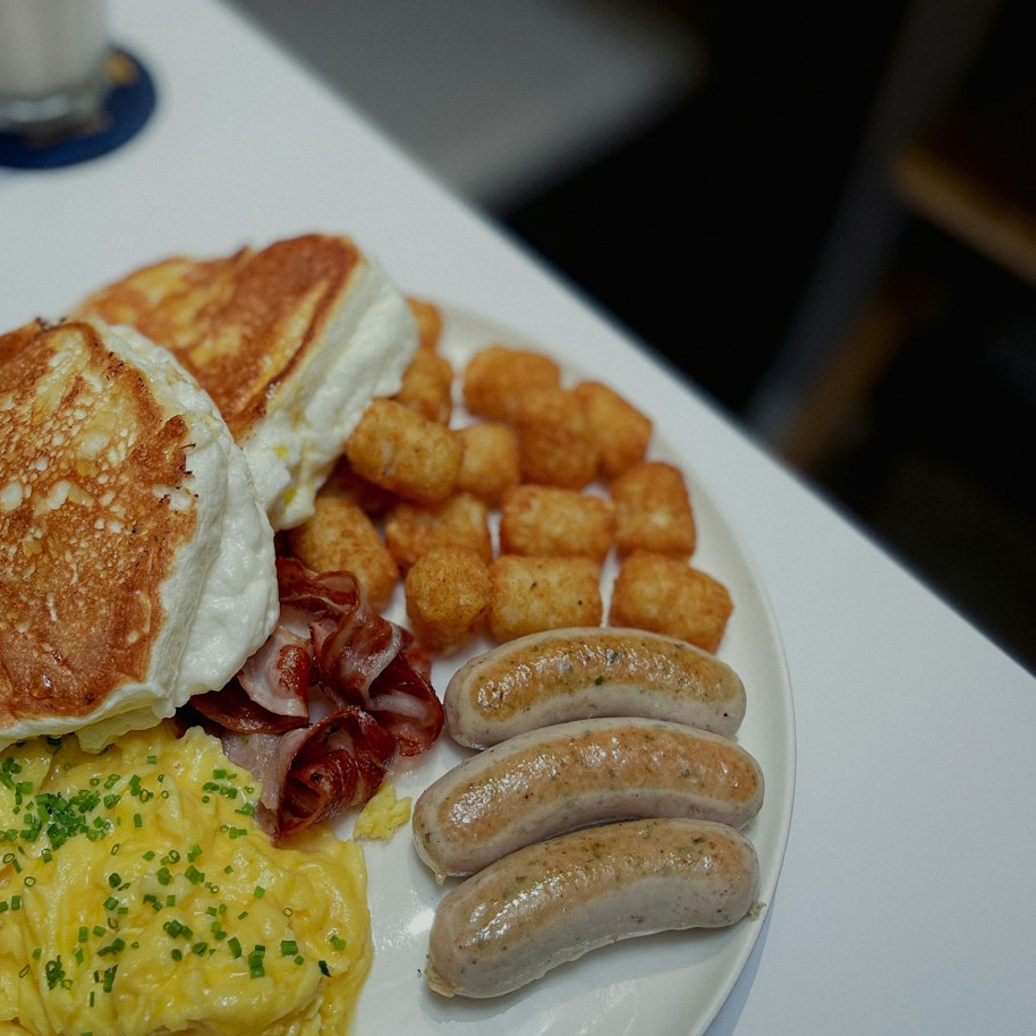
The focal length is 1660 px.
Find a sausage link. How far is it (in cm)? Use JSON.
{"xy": [579, 788], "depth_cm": 41.1}
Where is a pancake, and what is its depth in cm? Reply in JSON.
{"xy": [276, 349], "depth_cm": 47.0}
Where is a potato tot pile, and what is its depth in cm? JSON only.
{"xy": [512, 506], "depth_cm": 48.9}
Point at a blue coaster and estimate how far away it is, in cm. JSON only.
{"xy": [65, 150], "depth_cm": 62.8}
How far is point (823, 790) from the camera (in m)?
0.45
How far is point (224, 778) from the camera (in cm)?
41.9
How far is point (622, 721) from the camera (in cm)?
42.2
